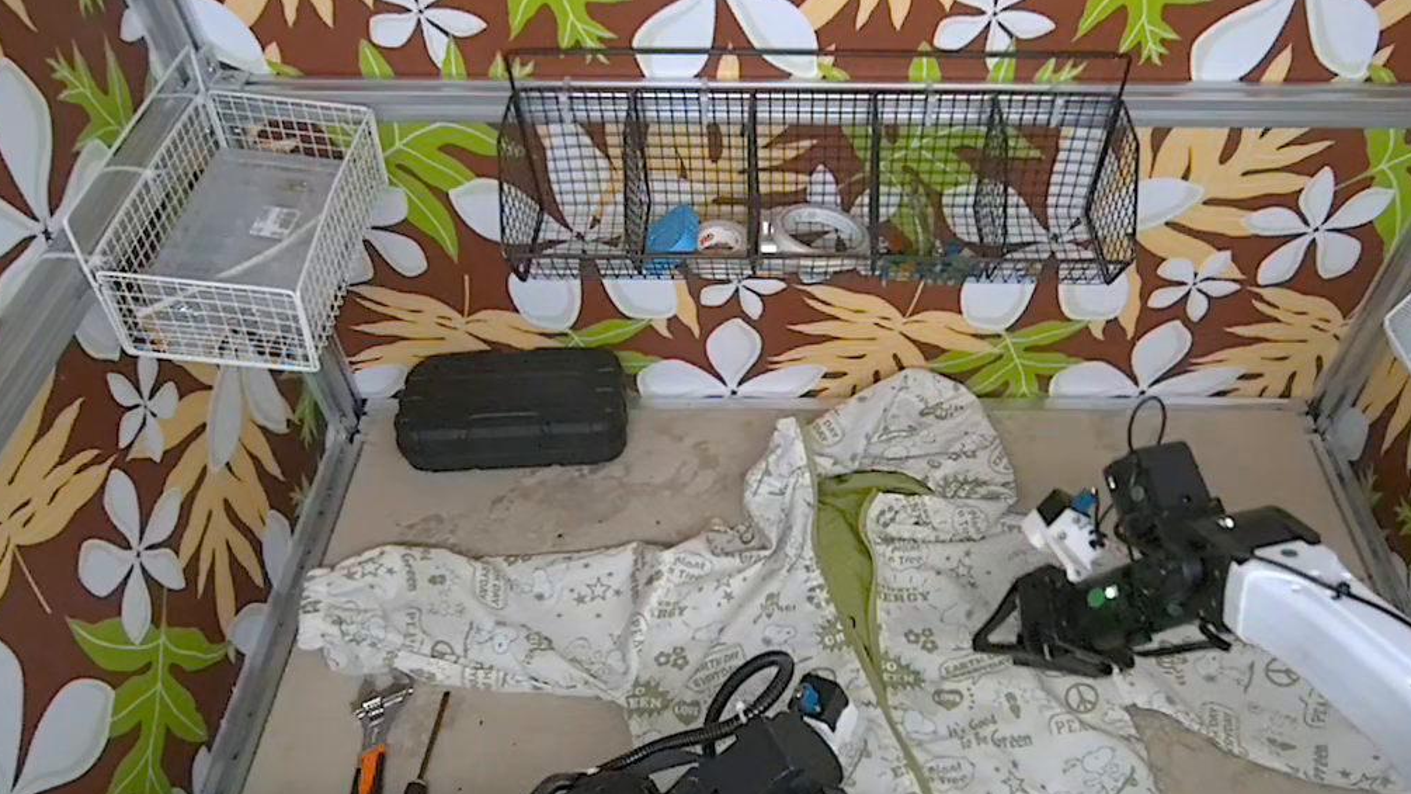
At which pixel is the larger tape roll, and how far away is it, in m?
(816, 229), 1.002 m
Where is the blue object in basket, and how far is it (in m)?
(680, 231), 0.944 m
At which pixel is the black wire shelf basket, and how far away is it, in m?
(670, 163), 0.977 m
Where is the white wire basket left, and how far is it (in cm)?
(239, 231), 87.3 cm
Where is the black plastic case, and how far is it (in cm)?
(456, 409), 116.1 cm
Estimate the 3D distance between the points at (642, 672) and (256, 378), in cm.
51.6
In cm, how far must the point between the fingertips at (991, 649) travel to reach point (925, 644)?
15.6
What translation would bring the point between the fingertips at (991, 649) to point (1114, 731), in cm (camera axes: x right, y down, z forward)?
12.8, 8.6, 7.7
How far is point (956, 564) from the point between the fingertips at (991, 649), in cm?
20.8
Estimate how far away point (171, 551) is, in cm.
92.9
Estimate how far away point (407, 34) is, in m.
0.92
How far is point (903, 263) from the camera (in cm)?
97.0
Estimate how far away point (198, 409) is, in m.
0.97
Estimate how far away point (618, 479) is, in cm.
116.5
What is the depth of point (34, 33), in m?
0.75
